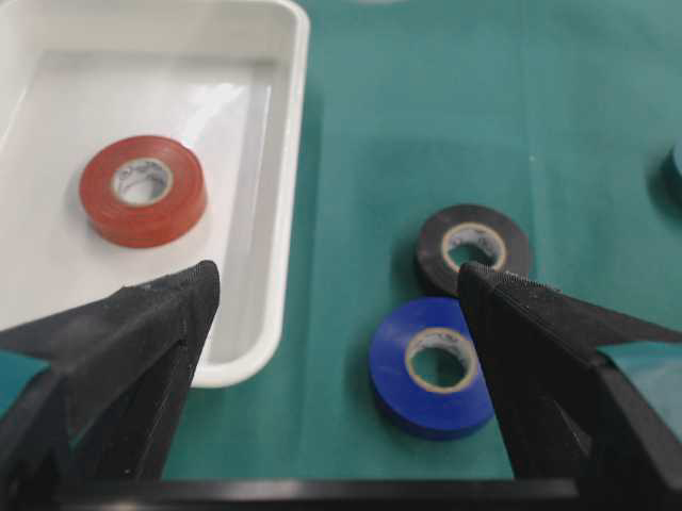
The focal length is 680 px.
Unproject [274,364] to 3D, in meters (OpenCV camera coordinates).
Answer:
(-0.032, 0.063, 0.374)

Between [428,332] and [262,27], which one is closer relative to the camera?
[428,332]

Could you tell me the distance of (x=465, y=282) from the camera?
159mm

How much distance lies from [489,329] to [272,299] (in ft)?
0.71

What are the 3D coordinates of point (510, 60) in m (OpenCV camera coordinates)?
(0.135, -0.143, 0.509)

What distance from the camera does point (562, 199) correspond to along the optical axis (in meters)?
0.44

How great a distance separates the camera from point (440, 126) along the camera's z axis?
47.2cm

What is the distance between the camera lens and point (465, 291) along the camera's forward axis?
0.523 ft

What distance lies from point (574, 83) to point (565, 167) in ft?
0.27

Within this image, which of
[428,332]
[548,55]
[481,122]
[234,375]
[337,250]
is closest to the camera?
[234,375]

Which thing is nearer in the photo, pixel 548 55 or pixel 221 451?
pixel 221 451

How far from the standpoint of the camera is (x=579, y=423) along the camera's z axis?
101mm

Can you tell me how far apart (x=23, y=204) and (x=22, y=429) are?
1.228 ft

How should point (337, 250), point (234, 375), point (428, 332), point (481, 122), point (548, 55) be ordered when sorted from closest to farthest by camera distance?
point (234, 375) → point (428, 332) → point (337, 250) → point (481, 122) → point (548, 55)

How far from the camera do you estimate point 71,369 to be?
0.09 m

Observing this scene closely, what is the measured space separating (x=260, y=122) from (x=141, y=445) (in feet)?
1.20

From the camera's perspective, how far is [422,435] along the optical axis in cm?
34.7

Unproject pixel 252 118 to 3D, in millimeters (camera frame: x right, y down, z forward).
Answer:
(-55, -92, 471)

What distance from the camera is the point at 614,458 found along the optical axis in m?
0.09

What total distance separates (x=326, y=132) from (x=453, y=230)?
122mm

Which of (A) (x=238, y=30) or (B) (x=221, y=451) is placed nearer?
(B) (x=221, y=451)

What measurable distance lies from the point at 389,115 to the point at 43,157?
235 millimetres

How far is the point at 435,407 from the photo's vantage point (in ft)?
1.12
